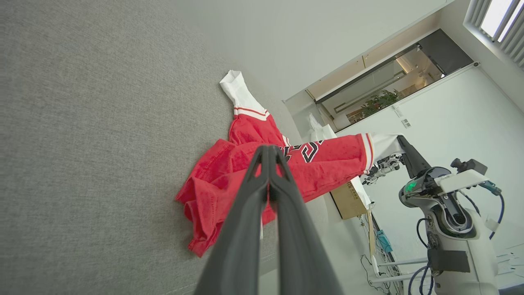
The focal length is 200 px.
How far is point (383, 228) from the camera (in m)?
3.34
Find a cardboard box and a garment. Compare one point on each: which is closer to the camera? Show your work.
Cardboard box: pixel (346, 198), depth: about 206.8 cm
Garment: pixel (326, 162), depth: about 29.6 cm
Compare the depths: 29.6 < 206.8
Closer: garment
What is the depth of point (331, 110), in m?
4.51
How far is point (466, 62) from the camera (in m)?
3.10
